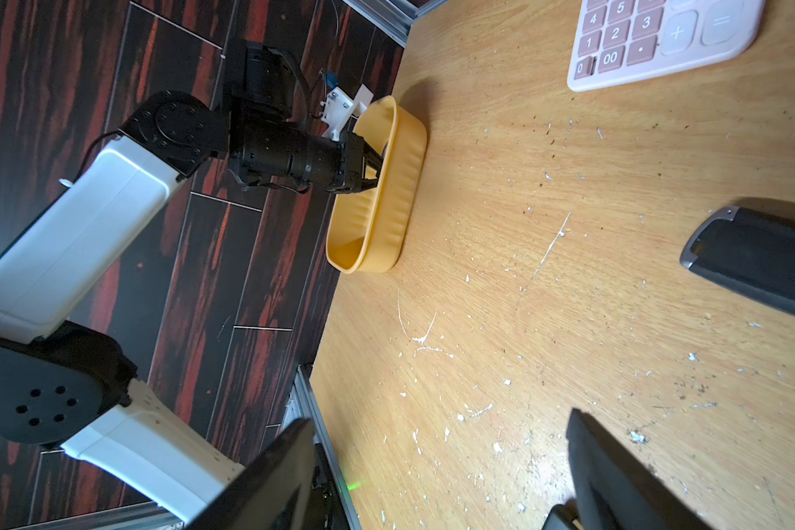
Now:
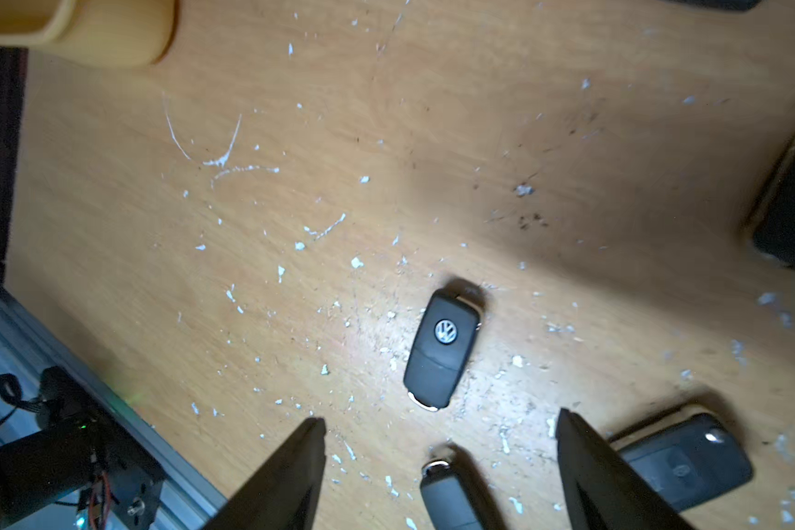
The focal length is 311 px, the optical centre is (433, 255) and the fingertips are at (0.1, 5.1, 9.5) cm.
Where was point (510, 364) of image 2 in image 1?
out of view
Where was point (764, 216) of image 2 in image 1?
out of view
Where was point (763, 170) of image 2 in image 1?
out of view
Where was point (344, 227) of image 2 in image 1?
[491, 415]
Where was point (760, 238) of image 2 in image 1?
out of view
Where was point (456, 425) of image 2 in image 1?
out of view
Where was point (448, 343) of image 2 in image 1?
out of view
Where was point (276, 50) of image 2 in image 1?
[458, 277]
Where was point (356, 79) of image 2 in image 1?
[505, 307]
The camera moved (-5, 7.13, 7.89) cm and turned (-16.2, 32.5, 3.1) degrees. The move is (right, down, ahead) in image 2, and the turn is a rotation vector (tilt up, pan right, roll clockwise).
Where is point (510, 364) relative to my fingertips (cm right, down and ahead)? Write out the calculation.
In image 1: out of view, so can't triangulate
Depth by eye ≈ 18.2 cm
Right of the camera ≈ 4.5 cm
Down from the camera ≈ 6.0 cm
From the fingertips = (right, down, depth) - fingertips = (4.5, 6.0, 18.2) - (0.1, 5.1, 9.5) = (4.4, 0.9, 8.7) cm
Would the fingertips close on that exact spot? no
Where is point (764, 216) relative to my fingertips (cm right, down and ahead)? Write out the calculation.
In image 1: out of view, so can't triangulate
Depth by eye ≈ 12.8 cm
Right of the camera = (x - centre x) · depth / focal length = (764 - 433) · 12.8 / 311 = 13.6 cm
Down from the camera = (y - centre y) · depth / focal length = (216 - 255) · 12.8 / 311 = -1.6 cm
From the fingertips = (right, down, depth) - fingertips = (13.6, -1.6, 12.8) - (0.1, 5.1, 9.5) = (13.5, -6.7, 3.3) cm
Would the fingertips close on that exact spot? no
